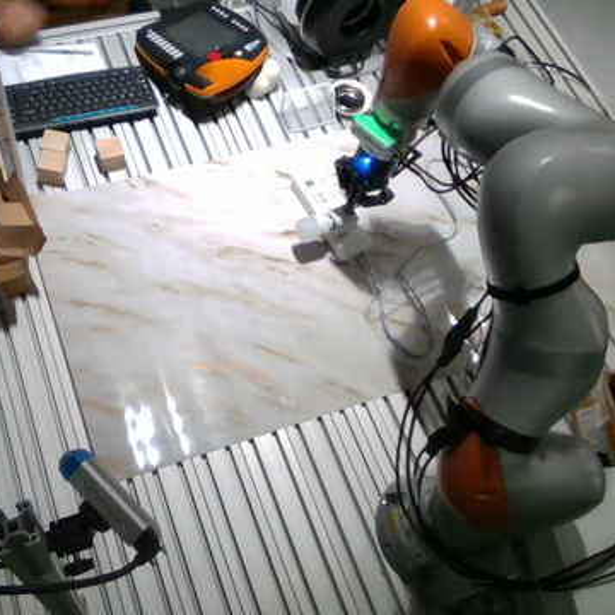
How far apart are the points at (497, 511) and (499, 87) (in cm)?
52.5
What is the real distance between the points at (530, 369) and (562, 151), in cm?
25.5
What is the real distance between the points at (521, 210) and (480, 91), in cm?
22.2
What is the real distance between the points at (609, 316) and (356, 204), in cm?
61.6
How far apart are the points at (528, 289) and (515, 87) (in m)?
0.266
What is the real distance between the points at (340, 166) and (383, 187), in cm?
9.2
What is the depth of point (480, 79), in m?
0.986
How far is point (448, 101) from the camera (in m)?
1.021
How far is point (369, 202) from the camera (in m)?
1.415
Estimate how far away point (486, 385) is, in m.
0.961
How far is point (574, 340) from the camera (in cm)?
88.6
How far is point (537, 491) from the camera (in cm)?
94.9
